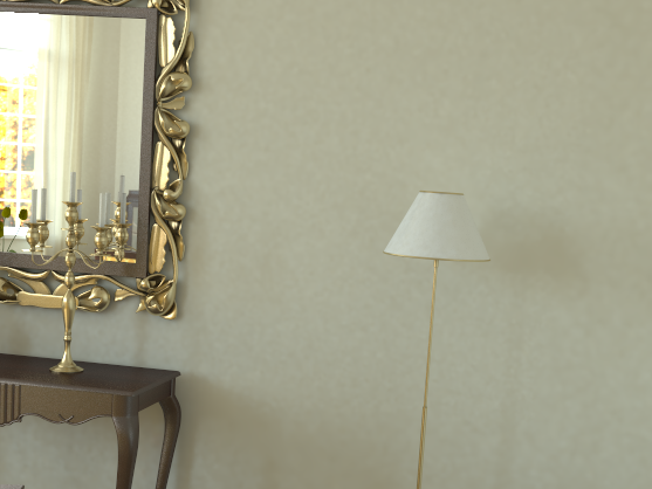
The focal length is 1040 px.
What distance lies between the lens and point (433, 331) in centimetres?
399

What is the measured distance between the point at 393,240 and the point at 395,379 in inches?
26.9

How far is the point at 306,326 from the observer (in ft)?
13.4

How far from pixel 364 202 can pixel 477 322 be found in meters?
0.63

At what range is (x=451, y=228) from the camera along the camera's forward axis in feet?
11.6

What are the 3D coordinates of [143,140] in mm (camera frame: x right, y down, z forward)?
(-712, -402, 4147)

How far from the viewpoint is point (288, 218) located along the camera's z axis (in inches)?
161

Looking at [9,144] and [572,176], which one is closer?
[572,176]

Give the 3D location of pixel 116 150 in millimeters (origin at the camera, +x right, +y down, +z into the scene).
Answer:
(-823, -368, 4177)

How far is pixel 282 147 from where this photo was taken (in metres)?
4.09

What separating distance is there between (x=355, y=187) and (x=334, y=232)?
0.63 ft

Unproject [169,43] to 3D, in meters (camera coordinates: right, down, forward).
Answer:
(-0.60, -0.77, 4.13)

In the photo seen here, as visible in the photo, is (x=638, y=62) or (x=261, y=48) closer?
(x=638, y=62)

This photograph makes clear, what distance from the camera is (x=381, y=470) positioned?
4056 mm

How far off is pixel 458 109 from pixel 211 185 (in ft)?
3.33

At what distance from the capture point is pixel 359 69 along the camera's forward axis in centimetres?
401

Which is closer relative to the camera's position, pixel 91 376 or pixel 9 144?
pixel 91 376

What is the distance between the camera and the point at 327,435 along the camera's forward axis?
13.4 feet

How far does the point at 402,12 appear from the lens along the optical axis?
156 inches

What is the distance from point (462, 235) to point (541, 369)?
2.38 feet

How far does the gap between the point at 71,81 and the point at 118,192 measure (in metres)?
0.47
